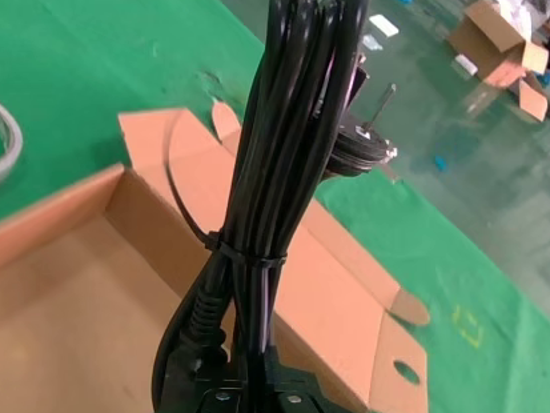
[request] Can you tell me which is farther away, pixel (382, 381) or pixel (0, 353)?
(A) pixel (382, 381) (B) pixel (0, 353)
[reply] (A) pixel (382, 381)
[request] Depth estimate for pixel (446, 80), please.
(A) 389.2 cm (B) 783.7 cm (C) 1577.9 cm (D) 3177.2 cm
[reply] (A) 389.2 cm
[request] what depth is pixel (373, 403) at
(A) 37.0 cm (B) 17.5 cm
[reply] (A) 37.0 cm
[request] In terms of distance from the camera, by what margin does pixel (437, 16) exceed pixel (41, 360)?
(A) 440.7 cm (B) 224.2 cm
[reply] (A) 440.7 cm
[request] Range to pixel (251, 340)?
(A) 8.5 cm (B) 13.8 cm
[reply] (B) 13.8 cm
